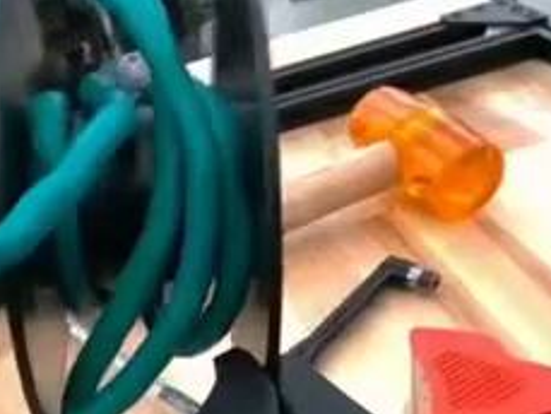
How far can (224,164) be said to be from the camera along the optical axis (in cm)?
11.2

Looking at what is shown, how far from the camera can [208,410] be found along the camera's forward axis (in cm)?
8.4

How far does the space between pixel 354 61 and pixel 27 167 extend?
21.65 inches

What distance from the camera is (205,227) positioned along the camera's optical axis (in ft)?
0.364

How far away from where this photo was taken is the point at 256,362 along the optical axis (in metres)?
0.101

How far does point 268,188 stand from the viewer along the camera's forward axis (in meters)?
0.104

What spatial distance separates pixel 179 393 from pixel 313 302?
9.9 centimetres

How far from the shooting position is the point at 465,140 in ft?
1.509

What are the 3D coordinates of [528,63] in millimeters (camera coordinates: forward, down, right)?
(634, -109, 191)

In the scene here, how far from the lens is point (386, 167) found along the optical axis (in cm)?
47.6

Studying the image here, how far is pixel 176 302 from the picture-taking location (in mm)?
112

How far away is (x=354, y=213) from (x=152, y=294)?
1.255 feet

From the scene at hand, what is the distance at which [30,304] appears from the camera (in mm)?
112

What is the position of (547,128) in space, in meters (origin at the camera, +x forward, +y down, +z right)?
(0.545, -0.051, 0.178)

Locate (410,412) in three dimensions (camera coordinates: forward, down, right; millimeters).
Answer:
(350, 92, 59)
